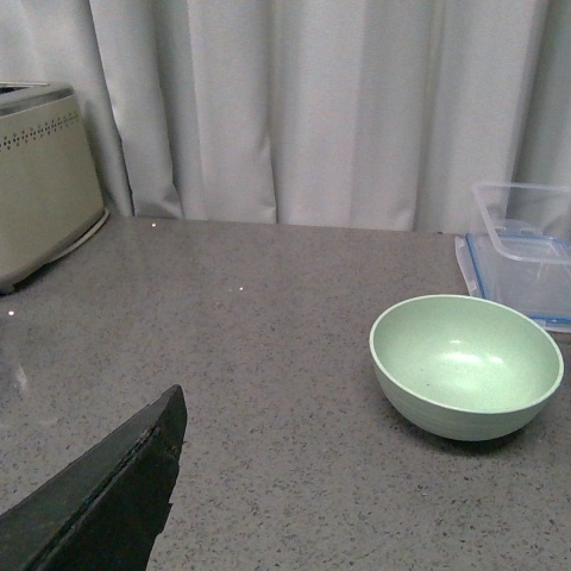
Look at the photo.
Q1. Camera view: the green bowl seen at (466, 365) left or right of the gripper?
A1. Right.

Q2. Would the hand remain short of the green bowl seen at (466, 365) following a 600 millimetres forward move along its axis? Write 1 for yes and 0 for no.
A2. 0

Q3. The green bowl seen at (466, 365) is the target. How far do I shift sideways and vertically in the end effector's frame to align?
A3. Right: 105 millimetres / down: 183 millimetres.

